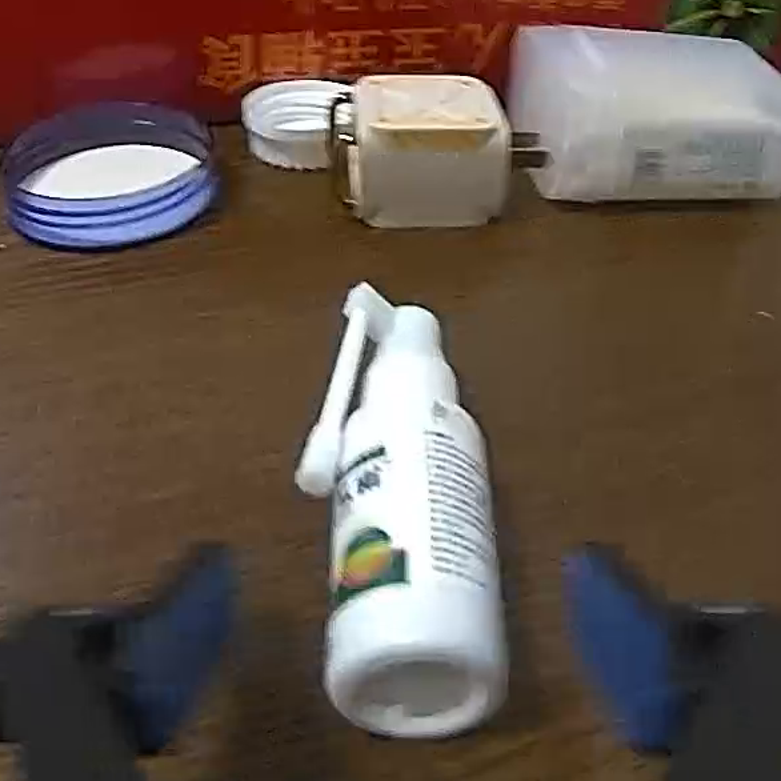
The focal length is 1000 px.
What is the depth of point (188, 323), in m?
0.245
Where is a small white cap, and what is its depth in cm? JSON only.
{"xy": [293, 121], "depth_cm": 30.7}
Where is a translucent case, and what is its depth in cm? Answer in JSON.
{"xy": [656, 128], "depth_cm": 28.3}
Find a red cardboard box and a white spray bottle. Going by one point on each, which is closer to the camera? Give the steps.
Red cardboard box: pixel (371, 27), depth ≈ 32.7 cm
White spray bottle: pixel (415, 533), depth ≈ 14.9 cm
Compare the depths: 14.9 < 32.7
Answer: white spray bottle
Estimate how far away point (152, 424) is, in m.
0.214
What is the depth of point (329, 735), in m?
0.154
